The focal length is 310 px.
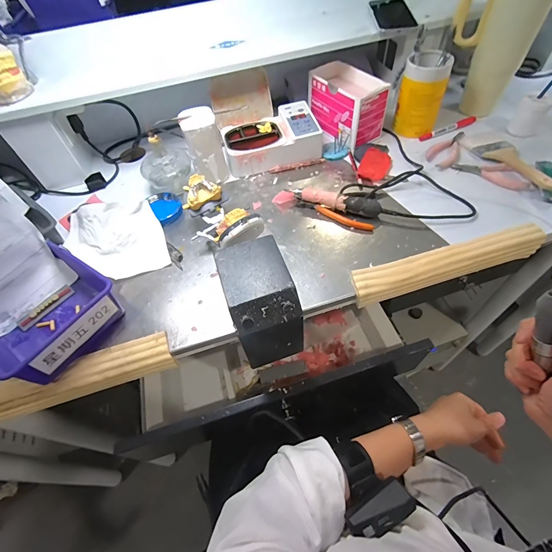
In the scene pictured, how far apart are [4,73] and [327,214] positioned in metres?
0.558

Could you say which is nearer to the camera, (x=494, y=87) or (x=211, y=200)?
(x=211, y=200)

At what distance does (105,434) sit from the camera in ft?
2.185

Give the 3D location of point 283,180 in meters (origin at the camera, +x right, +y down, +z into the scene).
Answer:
(0.014, -0.187, 0.606)

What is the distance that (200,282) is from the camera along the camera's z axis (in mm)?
481

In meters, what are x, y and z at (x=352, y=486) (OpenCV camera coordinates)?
(0.086, 0.237, 0.349)

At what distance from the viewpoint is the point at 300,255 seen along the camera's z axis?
0.500 m

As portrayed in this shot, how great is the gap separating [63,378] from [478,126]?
87.3cm

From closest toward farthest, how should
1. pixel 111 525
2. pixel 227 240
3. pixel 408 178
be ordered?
pixel 227 240
pixel 408 178
pixel 111 525

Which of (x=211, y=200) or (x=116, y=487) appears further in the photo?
(x=116, y=487)

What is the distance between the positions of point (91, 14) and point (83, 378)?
2.199 feet

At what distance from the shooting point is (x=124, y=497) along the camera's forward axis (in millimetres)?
1025

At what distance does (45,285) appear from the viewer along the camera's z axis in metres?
0.485

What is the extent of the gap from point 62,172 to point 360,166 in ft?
1.914

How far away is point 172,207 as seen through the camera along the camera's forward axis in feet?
1.900

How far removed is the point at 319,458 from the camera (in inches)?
14.00

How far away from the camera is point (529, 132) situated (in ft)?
2.009

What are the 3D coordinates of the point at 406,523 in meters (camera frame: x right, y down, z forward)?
(0.138, 0.261, 0.327)

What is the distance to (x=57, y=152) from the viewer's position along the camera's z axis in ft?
1.922

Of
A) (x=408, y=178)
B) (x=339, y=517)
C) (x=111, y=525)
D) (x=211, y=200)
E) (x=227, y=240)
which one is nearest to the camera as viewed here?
(x=339, y=517)

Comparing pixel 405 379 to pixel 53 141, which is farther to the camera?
pixel 405 379

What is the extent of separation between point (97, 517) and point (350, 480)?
1034 millimetres

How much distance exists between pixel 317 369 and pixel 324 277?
18.2cm
